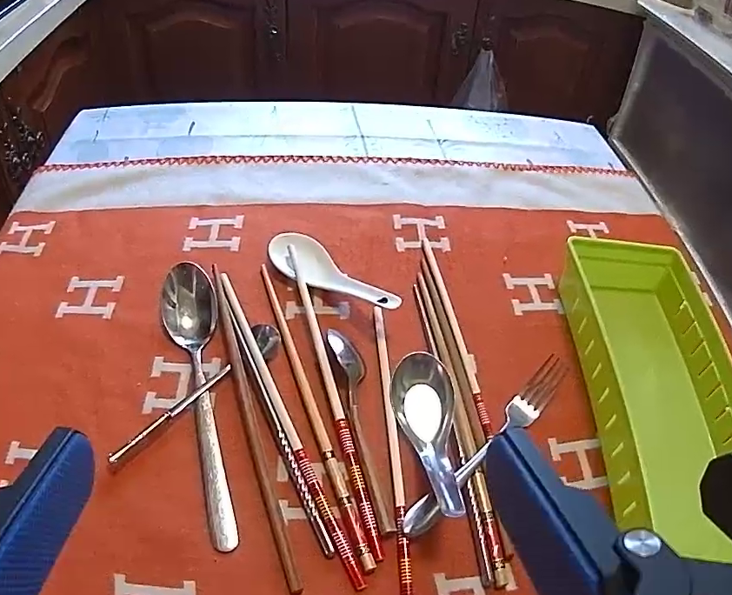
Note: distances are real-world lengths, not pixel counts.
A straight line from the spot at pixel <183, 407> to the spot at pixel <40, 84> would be 24.7 inches long.
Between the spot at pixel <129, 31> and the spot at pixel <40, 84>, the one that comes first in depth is the spot at pixel <40, 84>.
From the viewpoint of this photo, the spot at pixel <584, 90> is 42.8 inches away.
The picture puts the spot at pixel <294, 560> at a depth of 10.5 inches.
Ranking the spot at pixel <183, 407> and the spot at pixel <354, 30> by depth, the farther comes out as the spot at pixel <354, 30>.
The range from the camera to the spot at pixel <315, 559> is 10.7 inches.
